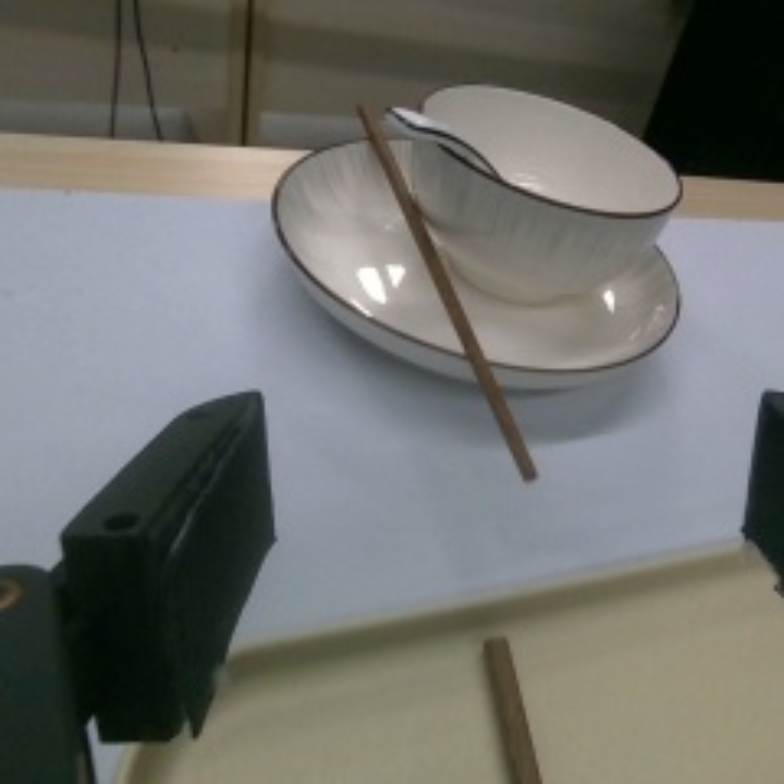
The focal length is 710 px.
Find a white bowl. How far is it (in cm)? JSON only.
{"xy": [543, 230], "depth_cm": 25.9}
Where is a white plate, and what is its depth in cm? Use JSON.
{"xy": [560, 344], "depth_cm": 30.5}
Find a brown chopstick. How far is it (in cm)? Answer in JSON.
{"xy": [481, 367], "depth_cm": 23.3}
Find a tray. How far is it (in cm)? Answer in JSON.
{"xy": [684, 690], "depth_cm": 19.8}
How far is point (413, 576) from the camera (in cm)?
20.9
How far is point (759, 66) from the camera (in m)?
1.224
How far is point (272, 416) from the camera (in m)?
0.242
